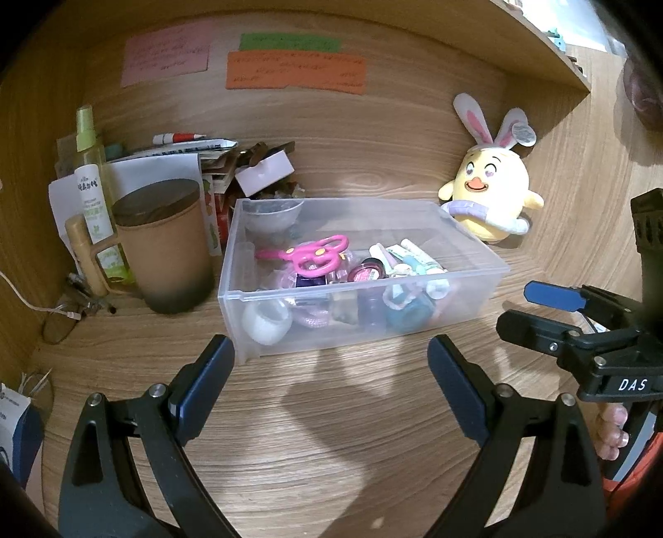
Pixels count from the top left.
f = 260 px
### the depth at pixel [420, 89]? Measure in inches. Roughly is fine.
I'd estimate 14in.

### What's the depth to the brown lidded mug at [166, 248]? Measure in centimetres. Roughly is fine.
The camera is 18cm from the brown lidded mug at [166, 248].

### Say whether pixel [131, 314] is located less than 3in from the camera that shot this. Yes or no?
no

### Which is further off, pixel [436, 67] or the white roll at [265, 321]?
Pixel [436, 67] is further.

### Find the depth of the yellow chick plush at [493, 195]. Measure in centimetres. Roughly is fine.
Around 34cm.

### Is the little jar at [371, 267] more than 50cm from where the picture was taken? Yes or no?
no

